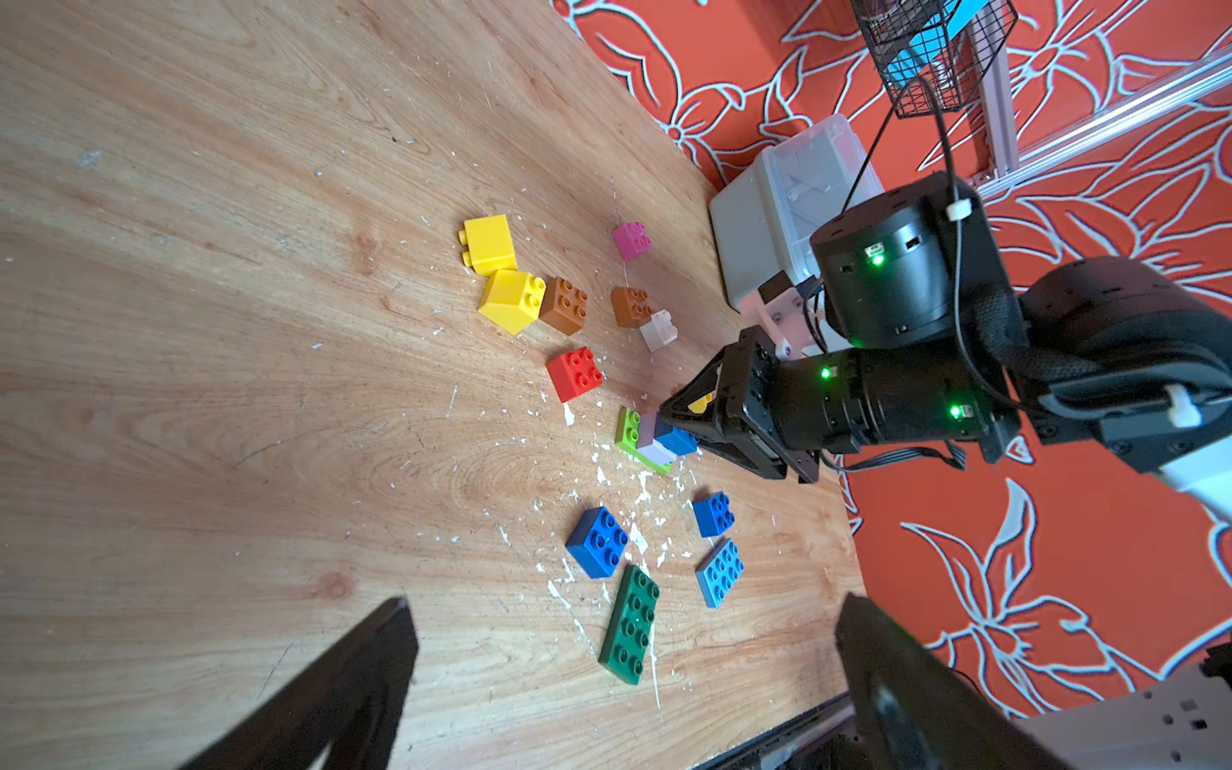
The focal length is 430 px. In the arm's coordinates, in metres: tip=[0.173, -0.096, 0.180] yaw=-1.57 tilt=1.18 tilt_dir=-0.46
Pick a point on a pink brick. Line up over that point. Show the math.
Pink brick: pixel (633, 240)
Spot straight below the gripper: (349, 624)
Gap right in the image ~ 0.173 m
Gap up in the image ~ 0.333 m
Image right, in the arm's axes = (cos(yaw), sin(yaw)) = (cos(-1.57), sin(-1.57)) = (0.001, -1.000)
Image up, in the arm's axes = (-sin(yaw), cos(yaw)) = (1.000, 0.001)
Move = gap right * image right + gap up * image up = 0.173 * (0.001, -1.000) + 0.333 * (1.000, 0.001) = (0.333, -0.173) m
Goal = tip + move = (0.173, -0.096) + (0.333, -0.173) = (0.506, -0.269) m
Length of the move = sqrt(0.333**2 + (-0.173)**2) = 0.375 m
Lined up before moving (within 0.02 m)? 0.375 >= 0.02, so no
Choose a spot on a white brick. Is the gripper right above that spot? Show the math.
White brick: pixel (659, 328)
Spot straight below the gripper: (349, 624)
Gap right in the image ~ 0.212 m
Gap up in the image ~ 0.248 m
Image right, in the arm's axes = (cos(yaw), sin(yaw)) = (cos(-1.57), sin(-1.57)) = (0.001, -1.000)
Image up, in the arm's axes = (-sin(yaw), cos(yaw)) = (1.000, 0.001)
Move = gap right * image right + gap up * image up = 0.212 * (0.001, -1.000) + 0.248 * (1.000, 0.001) = (0.248, -0.212) m
Goal = tip + move = (0.173, -0.096) + (0.248, -0.212) = (0.421, -0.308) m
Length of the move = sqrt(0.248**2 + (-0.212)**2) = 0.326 m
Lined up (within 0.02 m)? 0.326 >= 0.02, so no
